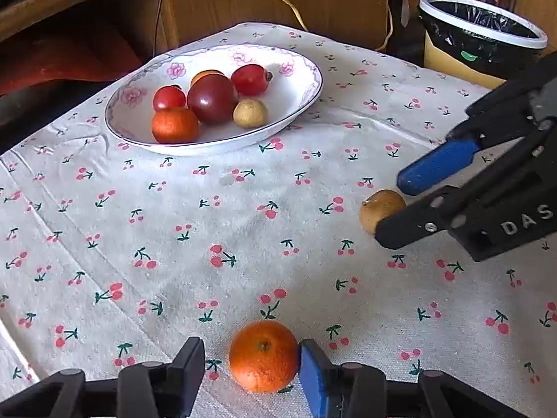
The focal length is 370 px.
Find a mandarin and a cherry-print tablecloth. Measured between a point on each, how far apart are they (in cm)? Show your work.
Mandarin: at (263, 355), depth ≈ 13.6 cm
Cherry-print tablecloth: at (98, 253), depth ≈ 21.7 cm
Gap across the image ≈ 10.6 cm
Depth gap = 21.7 - 13.6 = 8.1 cm
Straight-line distance = sqrt(gap across the image^2 + depth gap^2) = sqrt(10.6^2 + 8.1^2) = 13.3 cm
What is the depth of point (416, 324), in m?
0.168
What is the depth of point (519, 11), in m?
0.724
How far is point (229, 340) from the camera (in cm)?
17.4
